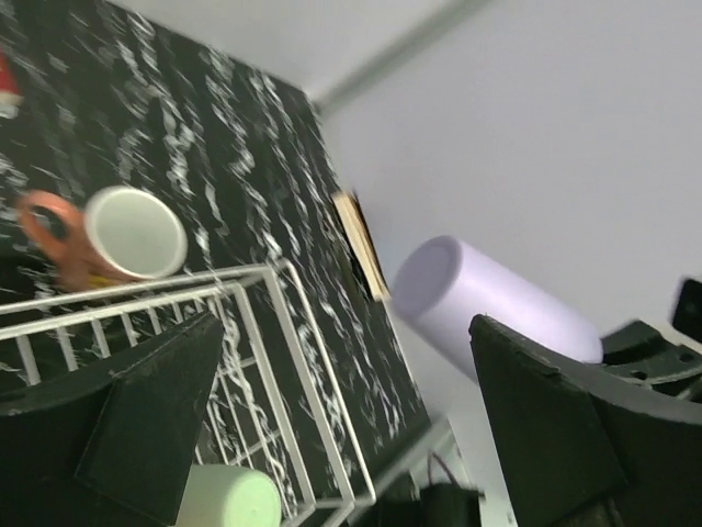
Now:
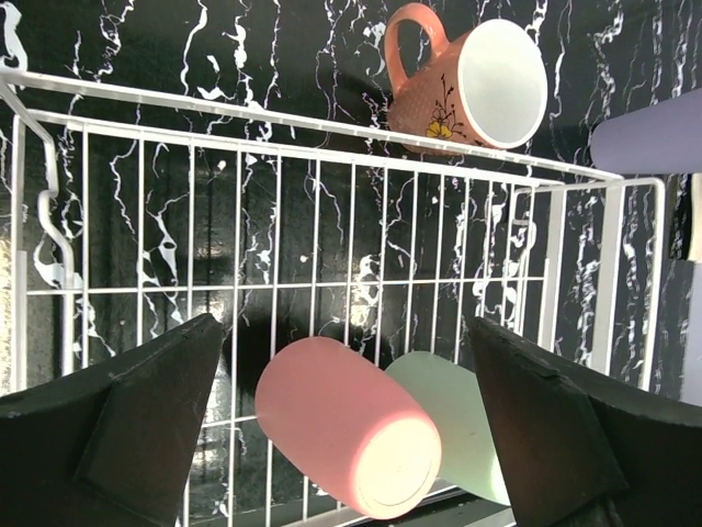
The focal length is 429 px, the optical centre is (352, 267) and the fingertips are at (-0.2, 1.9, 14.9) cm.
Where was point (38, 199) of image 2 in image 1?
out of view
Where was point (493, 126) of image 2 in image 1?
[146, 263]
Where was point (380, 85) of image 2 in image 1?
[36, 255]
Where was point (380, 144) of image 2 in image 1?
[56, 306]
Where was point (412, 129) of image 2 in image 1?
[80, 285]
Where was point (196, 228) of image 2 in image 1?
out of view
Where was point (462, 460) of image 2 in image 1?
out of view
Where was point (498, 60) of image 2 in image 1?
[127, 215]
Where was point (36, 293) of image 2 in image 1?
out of view
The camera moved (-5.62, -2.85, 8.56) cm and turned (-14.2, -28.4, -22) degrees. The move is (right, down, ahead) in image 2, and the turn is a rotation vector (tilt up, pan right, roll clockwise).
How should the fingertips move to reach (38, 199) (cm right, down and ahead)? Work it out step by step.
In image 1: out of view, so can't triangulate
Depth by eye ≈ 22.3 cm
Right of the camera ≈ -16.5 cm
Down from the camera ≈ -3.6 cm
Offset = (right, down, depth) − fingertips = (-16.5, -3.6, 22.3) − (-0.2, 1.9, 14.9) = (-16.3, -5.5, 7.4) cm
If I closed now, would that point be between the fingertips? no
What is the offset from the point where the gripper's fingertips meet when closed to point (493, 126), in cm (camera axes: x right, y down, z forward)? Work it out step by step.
In image 1: (146, 263)
Lens distortion: small
Without the rotation = (146, 263) rotated by (14.2, 28.4, 22) degrees = (400, 126)
Disparity in x = 400 − 493 = -93 px
Pixels from centre = 400 − 352 = 48 px
Depth = (focal length × move right − pixels from centre × move ahead) ÷ disparity = (429 × (-5.62) − 48 × 8.56) ÷ (-93) = (-2410.98 − 410.88) ÷ (-93) = -2821.86 ÷ (-93) = 30.3 cm
Right of the camera = (x − centre x) × depth ÷ focal length = (493 − 352) × 30.3 ÷ 429 = 10.0 cm
Down from the camera = (y − centre y) × depth ÷ focal length = (126 − 267) × 30.3 ÷ 429 = -10.0 cm
Offset = (right, down, depth) − fingertips = (10.0, -10.0, 30.3) − (-0.2, 1.9, 14.9) = (10.2, -11.9, 15.4) cm
If I closed now, would that point be between the fingertips? no
